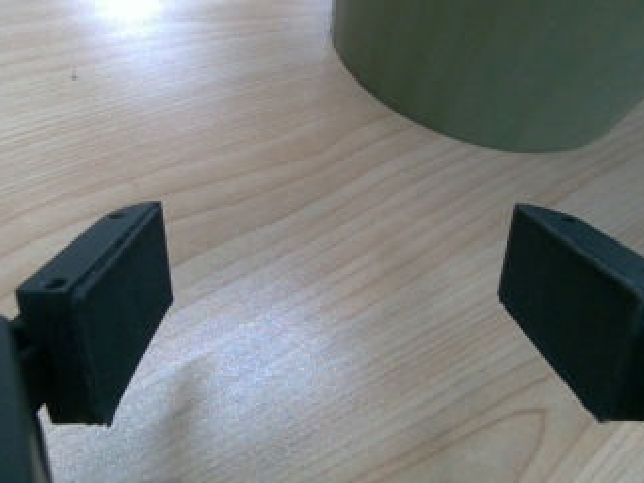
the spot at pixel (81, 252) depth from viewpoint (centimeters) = 8
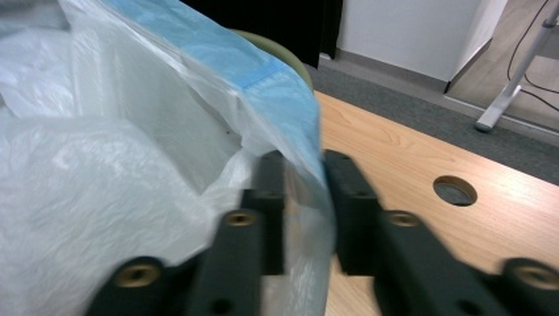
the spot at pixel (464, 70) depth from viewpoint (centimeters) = 172
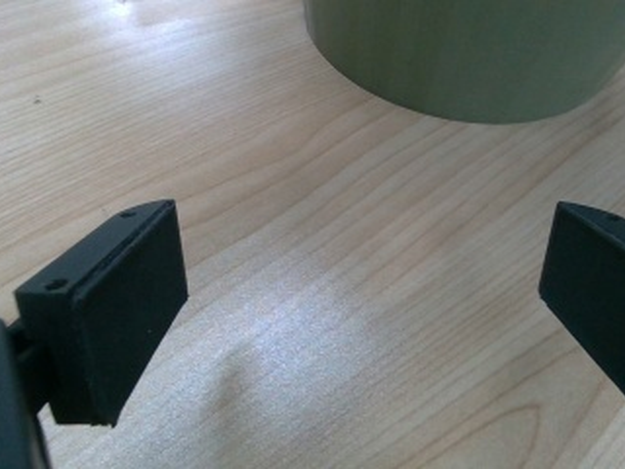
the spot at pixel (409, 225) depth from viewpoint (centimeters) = 15
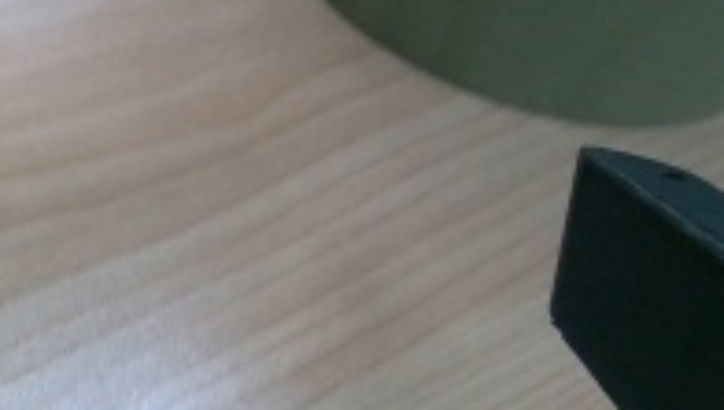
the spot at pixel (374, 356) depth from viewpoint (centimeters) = 16
